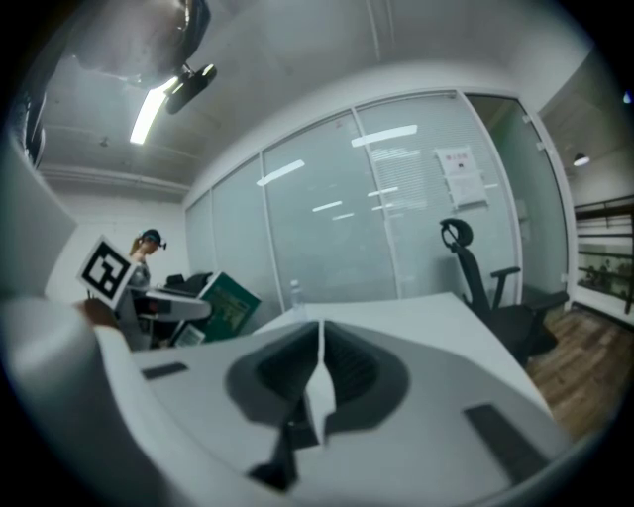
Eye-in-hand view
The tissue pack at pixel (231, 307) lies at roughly 0.21 metres from the camera.
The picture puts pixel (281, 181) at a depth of 1.38 metres.
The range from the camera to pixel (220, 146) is 1.82 metres.
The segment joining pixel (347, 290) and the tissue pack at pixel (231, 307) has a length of 1.08 metres.
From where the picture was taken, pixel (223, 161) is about 1.77 metres away.
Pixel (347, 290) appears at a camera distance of 1.19 metres.
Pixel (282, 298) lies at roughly 1.45 metres from the camera.
